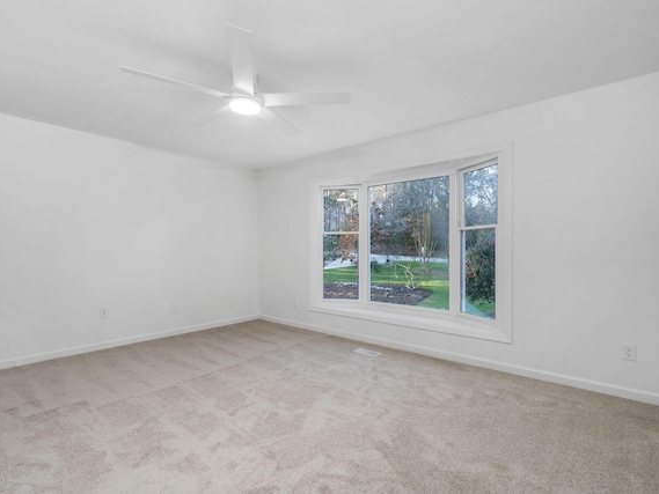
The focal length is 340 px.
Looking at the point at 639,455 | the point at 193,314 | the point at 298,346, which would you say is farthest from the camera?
the point at 193,314

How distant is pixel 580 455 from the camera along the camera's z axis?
1931 mm

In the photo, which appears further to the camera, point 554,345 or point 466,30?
point 554,345

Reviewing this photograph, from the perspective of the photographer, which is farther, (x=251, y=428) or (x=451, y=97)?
(x=451, y=97)

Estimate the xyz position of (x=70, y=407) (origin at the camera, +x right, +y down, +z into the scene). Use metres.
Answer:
(-1.91, 1.19, 2.52)

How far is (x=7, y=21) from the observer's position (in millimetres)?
1956

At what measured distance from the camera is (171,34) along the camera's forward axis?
80.8 inches

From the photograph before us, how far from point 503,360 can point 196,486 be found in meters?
2.75

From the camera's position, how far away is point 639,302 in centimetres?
258

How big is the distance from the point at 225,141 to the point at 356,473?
12.0 ft

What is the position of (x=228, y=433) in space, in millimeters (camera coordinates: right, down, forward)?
(-637, 1181, 2164)

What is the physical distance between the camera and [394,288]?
4484 mm

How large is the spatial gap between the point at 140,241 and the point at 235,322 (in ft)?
6.00

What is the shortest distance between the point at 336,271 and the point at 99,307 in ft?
9.73

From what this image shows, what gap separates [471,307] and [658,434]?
173 centimetres

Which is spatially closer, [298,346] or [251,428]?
[251,428]

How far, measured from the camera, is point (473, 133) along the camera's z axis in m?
3.39

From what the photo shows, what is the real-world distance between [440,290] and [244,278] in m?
3.04

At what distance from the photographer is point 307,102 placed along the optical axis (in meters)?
2.25

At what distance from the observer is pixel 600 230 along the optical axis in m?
2.74

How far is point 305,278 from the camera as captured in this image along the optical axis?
16.2 ft

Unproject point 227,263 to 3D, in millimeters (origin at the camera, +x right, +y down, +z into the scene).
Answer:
(-1565, 249, 5255)

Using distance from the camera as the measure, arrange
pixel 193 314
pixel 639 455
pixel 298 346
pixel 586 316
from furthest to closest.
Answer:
pixel 193 314, pixel 298 346, pixel 586 316, pixel 639 455
